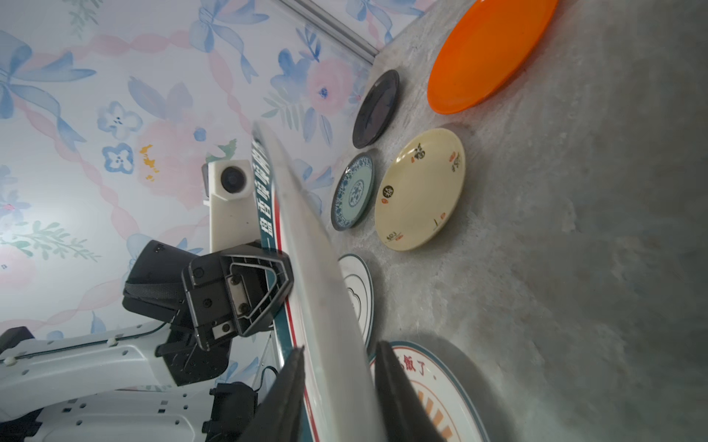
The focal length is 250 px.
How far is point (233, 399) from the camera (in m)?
0.393
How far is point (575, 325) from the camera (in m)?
0.158
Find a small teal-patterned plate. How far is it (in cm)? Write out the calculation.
Location: (355, 186)
Opposite edges: (337, 230), (368, 156)
Apparent span = √((368 - 337)² + (230 - 156)²) = 80 px
Physical span ≈ 15.0 cm
Distance = focal length · physical span / apparent span = 250 · 15.0 / 80 = 46.9 cm
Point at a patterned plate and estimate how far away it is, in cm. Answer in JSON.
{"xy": [443, 398], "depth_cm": 21.0}
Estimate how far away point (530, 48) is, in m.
0.227
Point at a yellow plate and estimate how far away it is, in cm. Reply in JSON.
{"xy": [424, 178], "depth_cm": 33.1}
